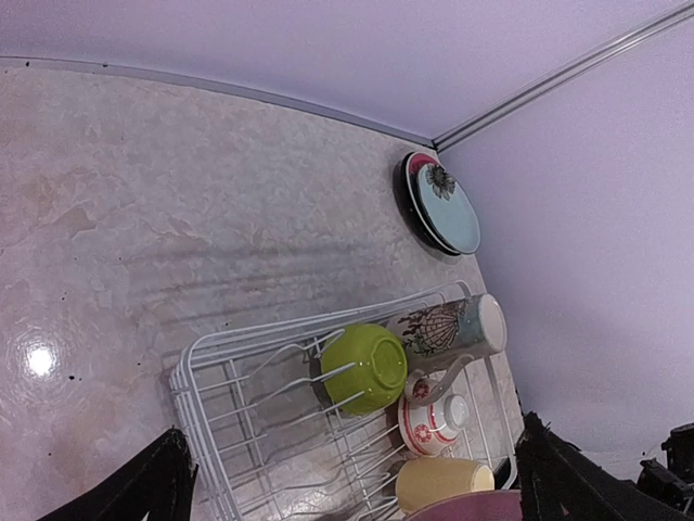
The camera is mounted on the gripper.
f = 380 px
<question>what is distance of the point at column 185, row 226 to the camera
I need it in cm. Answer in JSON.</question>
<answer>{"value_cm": 37.9}</answer>
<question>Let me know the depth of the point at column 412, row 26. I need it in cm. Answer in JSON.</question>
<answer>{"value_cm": 50.9}</answer>
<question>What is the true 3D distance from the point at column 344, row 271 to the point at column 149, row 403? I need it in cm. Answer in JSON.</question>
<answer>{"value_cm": 30.8}</answer>
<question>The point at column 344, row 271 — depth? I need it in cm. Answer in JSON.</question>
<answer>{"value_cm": 52.4}</answer>
